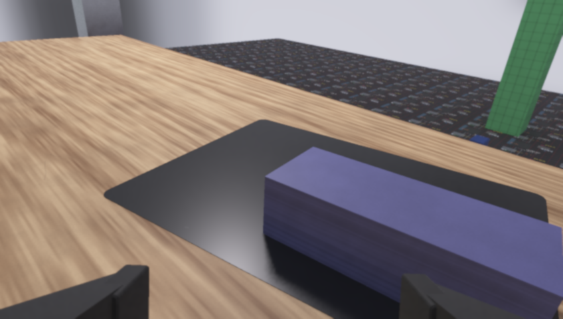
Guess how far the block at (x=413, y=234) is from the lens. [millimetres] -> The depth is 163 mm.
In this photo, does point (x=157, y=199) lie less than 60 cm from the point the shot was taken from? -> yes
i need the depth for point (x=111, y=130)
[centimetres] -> Somewhere near 35.4 cm.
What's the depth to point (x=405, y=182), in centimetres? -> I'd say 20.6 cm.
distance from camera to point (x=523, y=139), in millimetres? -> 2438 mm, roughly.
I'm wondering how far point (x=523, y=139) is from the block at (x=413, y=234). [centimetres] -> It comes to 279.0 cm.
